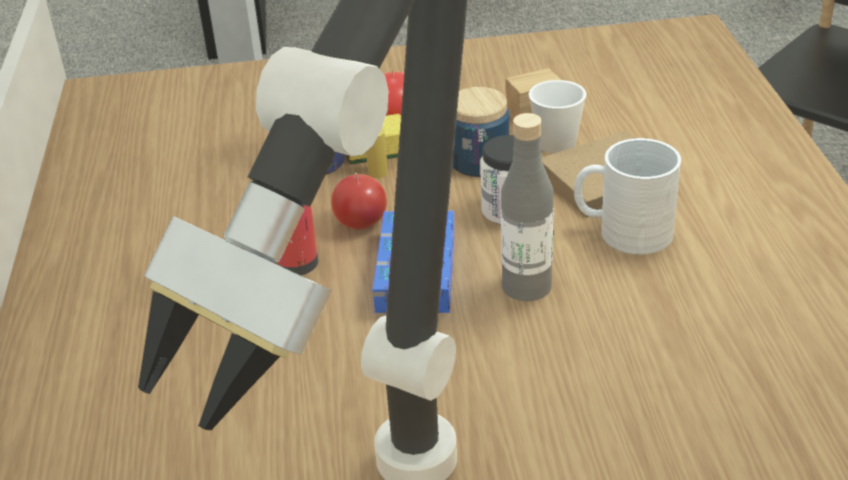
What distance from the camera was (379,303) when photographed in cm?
135.6

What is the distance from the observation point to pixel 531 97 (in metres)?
1.601

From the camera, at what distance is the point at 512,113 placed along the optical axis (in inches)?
67.21

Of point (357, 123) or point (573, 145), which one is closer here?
point (357, 123)

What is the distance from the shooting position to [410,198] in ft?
3.286

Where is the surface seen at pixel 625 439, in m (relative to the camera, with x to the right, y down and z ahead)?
(0.207, 0.205, 1.182)

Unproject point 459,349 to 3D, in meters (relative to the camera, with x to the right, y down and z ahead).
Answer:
(0.040, 0.124, 1.307)

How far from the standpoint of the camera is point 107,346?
1342 millimetres

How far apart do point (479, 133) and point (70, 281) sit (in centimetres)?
56.3

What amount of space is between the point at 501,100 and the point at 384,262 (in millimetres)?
317

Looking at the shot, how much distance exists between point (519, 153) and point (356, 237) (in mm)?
309

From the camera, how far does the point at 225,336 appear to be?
4.414 feet

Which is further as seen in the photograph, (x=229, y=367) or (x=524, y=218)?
(x=524, y=218)

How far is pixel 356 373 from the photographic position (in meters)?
1.283

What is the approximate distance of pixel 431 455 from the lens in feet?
3.710

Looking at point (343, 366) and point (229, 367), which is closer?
point (229, 367)

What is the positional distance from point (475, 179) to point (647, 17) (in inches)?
101.72
